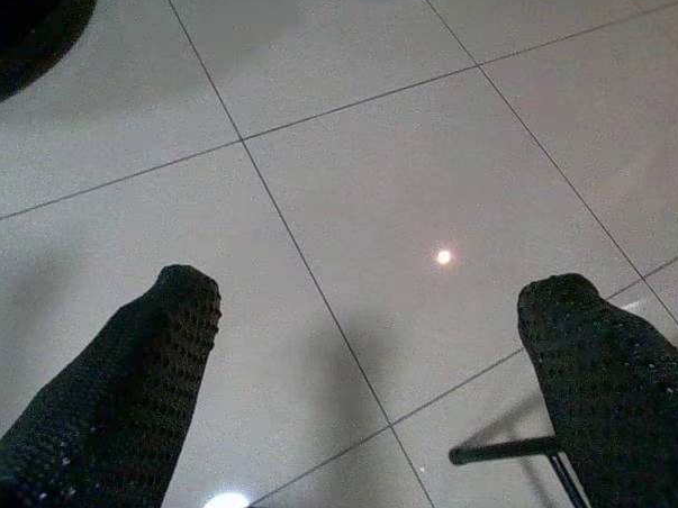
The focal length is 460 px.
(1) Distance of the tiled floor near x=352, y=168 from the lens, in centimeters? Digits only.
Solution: 82.1
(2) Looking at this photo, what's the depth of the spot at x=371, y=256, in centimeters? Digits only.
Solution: 76.0
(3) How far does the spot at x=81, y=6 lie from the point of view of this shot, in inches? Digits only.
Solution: 34.7
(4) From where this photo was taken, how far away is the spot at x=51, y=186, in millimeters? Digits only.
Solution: 736
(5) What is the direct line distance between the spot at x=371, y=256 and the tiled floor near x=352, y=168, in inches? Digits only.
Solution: 6.8
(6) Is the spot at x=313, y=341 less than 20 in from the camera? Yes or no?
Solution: No.
